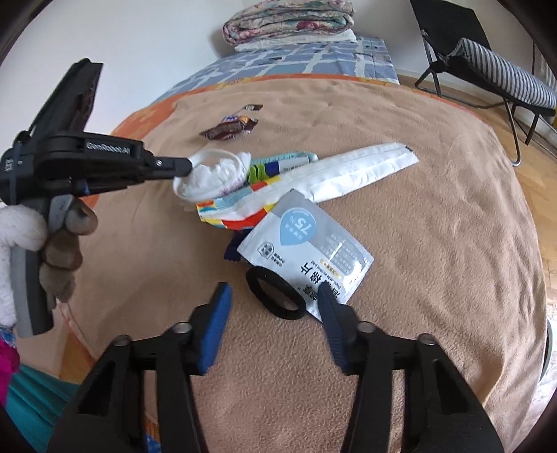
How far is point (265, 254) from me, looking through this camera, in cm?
13.5 cm.

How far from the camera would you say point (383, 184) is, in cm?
17.2 cm.

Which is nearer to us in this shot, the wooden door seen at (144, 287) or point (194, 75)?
No wooden door in view, so I can't say.

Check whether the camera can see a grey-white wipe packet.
Yep.

